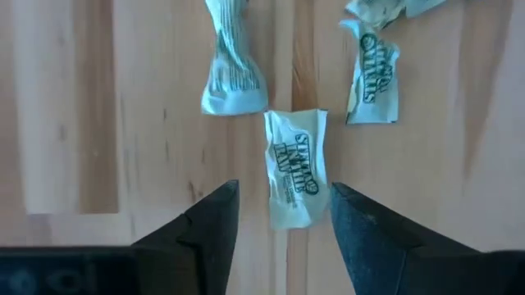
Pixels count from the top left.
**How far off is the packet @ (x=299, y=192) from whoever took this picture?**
The depth is 14 cm.

